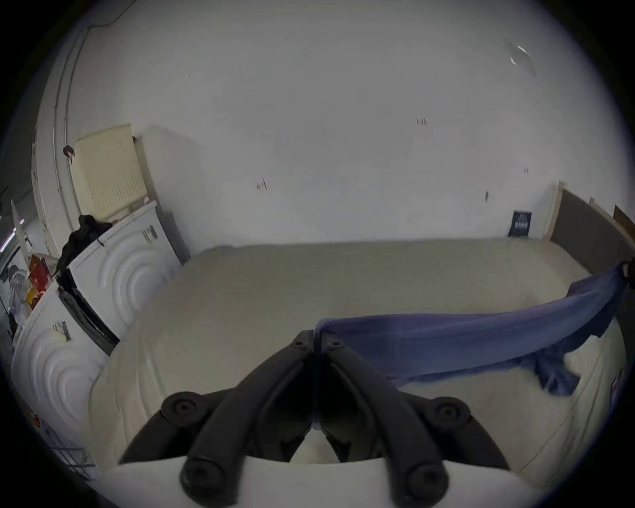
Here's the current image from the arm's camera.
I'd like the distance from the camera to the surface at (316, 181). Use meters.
0.679 meters

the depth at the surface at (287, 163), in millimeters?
655 millimeters

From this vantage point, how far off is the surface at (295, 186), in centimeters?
70.3 centimeters

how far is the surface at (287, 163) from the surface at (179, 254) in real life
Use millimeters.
872 millimeters

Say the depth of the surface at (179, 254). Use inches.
37.8 inches

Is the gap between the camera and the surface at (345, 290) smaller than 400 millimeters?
no

